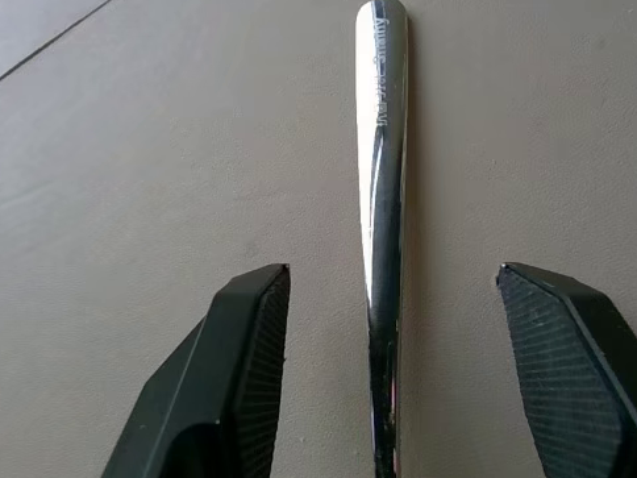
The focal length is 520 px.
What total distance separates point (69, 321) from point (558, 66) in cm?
13.6

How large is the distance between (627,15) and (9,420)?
0.587 ft

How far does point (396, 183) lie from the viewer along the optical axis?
11.7 centimetres

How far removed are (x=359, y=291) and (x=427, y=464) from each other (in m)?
0.037

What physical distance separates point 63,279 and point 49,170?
3.7 centimetres

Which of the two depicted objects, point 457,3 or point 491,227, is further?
point 457,3

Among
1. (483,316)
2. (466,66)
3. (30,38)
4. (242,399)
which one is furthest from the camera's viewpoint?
(30,38)

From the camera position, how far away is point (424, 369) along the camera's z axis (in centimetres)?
10.4

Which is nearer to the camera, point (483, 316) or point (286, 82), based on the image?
point (483, 316)

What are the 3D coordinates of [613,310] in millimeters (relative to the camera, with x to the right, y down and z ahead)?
(41, 10, 71)

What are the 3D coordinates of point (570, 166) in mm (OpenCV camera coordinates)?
(57, -16, 115)

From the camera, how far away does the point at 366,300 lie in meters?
0.109

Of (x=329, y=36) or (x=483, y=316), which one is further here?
(x=329, y=36)

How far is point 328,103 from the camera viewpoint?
136 millimetres

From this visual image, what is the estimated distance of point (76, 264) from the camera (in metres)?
0.136

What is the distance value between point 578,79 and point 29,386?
151 mm

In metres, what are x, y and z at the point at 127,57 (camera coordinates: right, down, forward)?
(-0.060, -0.057, 0.164)

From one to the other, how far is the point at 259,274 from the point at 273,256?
35 mm

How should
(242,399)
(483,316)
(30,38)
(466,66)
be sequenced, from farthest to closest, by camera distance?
1. (30,38)
2. (466,66)
3. (483,316)
4. (242,399)

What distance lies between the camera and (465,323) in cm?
10.7

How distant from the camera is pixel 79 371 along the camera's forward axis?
0.404 feet

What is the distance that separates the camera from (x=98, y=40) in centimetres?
17.1

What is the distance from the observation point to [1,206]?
151 mm
